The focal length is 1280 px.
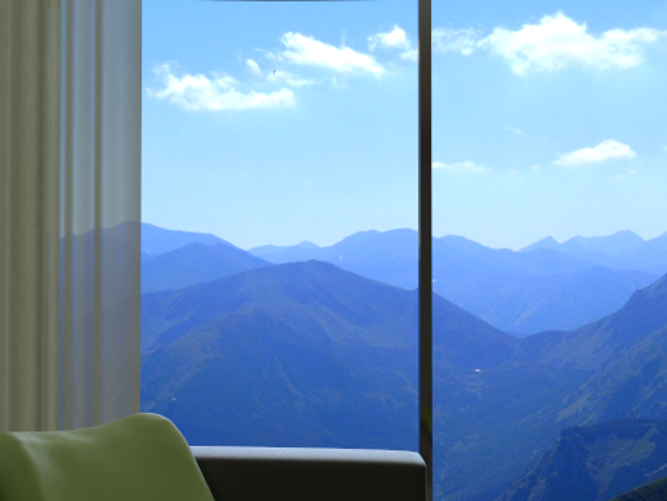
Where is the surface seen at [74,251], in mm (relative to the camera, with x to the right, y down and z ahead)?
(-940, 1, 4600)

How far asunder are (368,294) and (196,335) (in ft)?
4.89

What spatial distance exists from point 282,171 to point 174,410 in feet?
7.28

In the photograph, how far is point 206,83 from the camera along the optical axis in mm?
10894

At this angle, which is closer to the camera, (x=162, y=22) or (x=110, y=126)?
(x=110, y=126)

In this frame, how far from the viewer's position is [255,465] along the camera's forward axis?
7.80ft

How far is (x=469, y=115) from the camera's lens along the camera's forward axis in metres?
11.0

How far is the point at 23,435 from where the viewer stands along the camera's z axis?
85.1 inches

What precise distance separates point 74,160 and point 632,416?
711cm

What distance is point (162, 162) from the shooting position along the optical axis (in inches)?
424

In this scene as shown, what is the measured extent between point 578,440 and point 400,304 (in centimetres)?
181

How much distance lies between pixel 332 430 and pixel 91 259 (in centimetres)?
644

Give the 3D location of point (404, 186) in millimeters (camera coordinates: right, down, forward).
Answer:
(586, -540, 10994)

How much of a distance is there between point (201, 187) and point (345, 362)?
191 cm

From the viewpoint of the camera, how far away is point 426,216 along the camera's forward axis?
4784mm

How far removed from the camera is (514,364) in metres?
10.9

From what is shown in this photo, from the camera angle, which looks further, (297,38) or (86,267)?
(297,38)

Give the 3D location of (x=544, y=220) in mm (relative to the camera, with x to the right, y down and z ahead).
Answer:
(1725, -240, 10909)

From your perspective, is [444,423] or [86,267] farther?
[444,423]

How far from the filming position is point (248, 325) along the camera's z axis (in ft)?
35.5

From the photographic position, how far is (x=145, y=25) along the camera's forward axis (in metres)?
10.8
